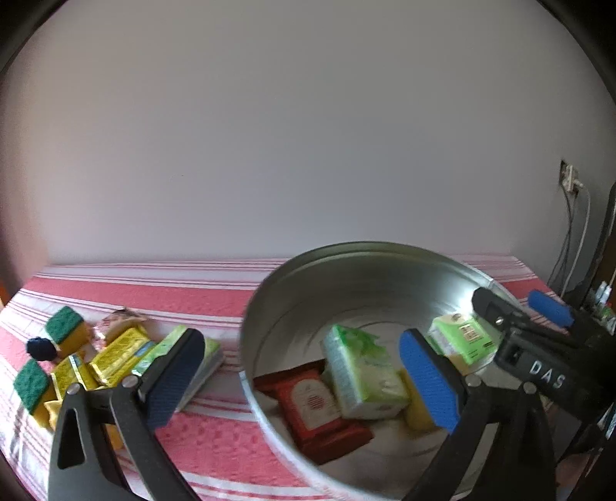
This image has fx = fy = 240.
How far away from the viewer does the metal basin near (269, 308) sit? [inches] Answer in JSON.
{"answer_in": 8.0}
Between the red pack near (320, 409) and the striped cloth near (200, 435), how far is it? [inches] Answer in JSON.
{"answer_in": 3.6}
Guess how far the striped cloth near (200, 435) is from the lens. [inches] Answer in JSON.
{"answer_in": 5.0}
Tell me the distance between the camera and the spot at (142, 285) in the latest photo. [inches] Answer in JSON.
{"answer_in": 11.2}
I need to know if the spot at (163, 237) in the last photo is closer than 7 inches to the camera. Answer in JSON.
{"answer": false}
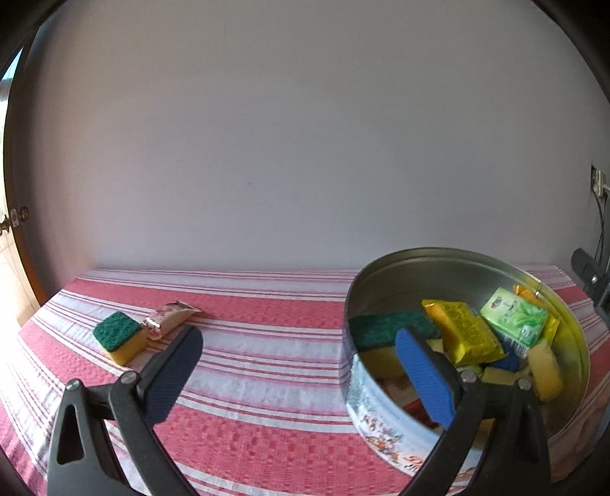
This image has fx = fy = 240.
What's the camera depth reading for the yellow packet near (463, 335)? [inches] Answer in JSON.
{"answer_in": 6.1}
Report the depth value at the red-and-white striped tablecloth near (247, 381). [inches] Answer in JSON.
{"answer_in": 8.1}
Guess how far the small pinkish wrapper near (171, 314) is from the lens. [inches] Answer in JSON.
{"answer_in": 9.9}
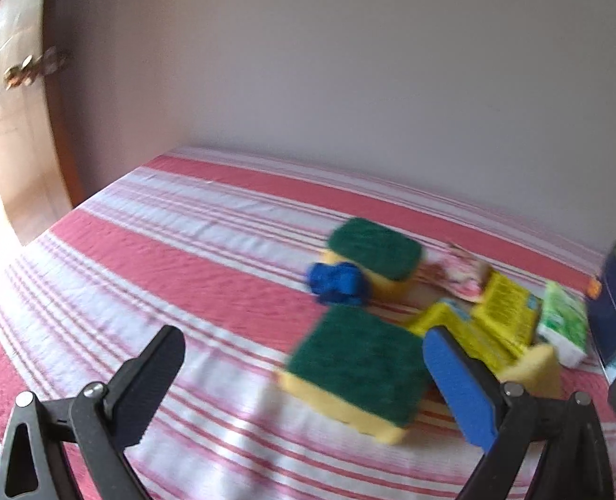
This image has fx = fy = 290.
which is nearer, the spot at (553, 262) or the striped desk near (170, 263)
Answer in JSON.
{"answer": "striped desk near (170, 263)"}
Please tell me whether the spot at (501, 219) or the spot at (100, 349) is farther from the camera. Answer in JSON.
{"answer": "spot at (501, 219)"}
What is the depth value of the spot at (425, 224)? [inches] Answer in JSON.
{"answer_in": 11.4}
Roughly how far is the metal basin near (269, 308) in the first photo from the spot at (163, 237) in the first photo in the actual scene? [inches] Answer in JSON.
{"answer_in": 10.5}
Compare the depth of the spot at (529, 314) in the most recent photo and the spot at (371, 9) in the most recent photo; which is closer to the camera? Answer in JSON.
{"answer": "spot at (529, 314) in the most recent photo"}
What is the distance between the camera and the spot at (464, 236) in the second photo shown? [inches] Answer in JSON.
{"answer_in": 12.8}
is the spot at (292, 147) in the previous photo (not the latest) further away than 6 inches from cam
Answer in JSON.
{"answer": true}
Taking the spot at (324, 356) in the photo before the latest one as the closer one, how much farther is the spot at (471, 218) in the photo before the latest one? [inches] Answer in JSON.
{"answer_in": 3.0}
